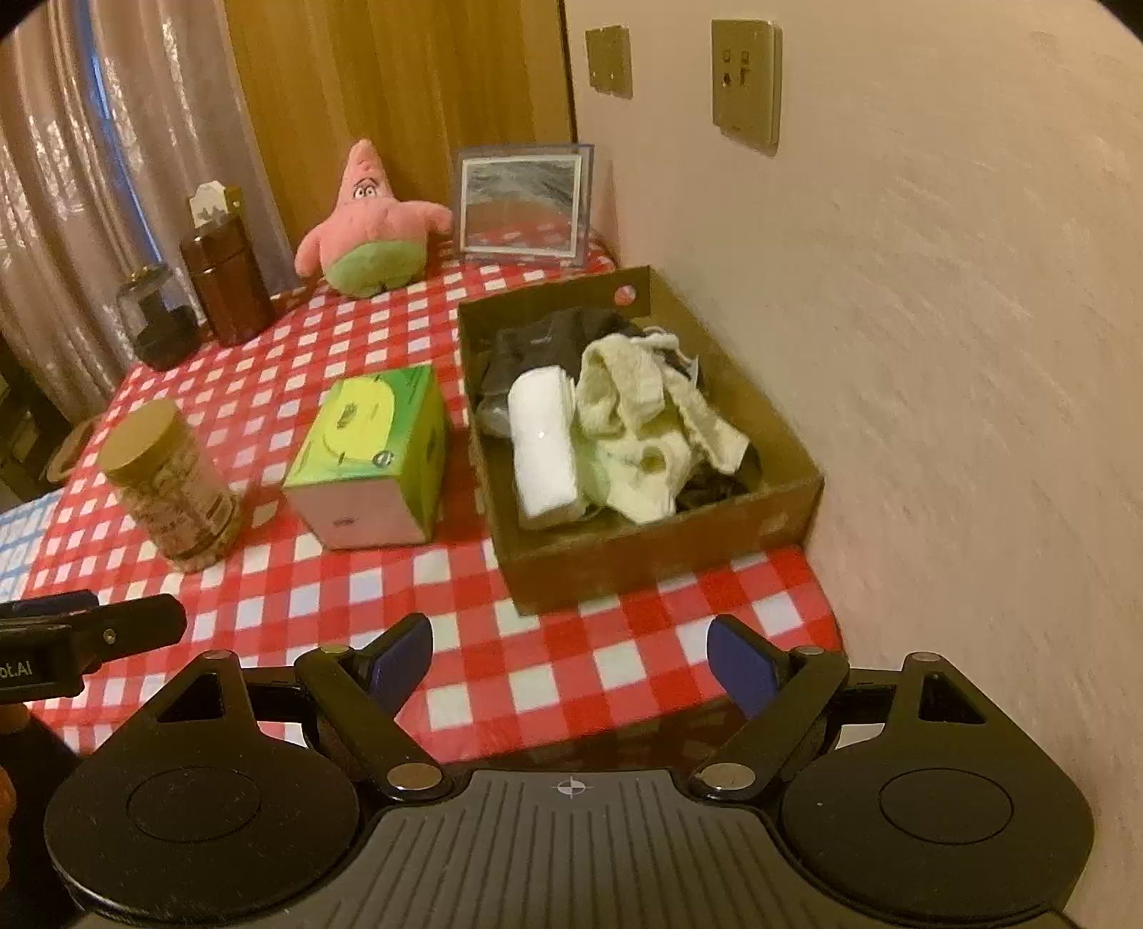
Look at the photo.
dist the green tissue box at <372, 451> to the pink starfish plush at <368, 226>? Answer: About 18.4 in.
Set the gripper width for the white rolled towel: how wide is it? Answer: Something like 1.8 in.
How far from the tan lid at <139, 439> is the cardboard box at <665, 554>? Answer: My estimate is 16.9 in.
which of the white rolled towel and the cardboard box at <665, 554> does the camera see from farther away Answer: My answer is the white rolled towel.
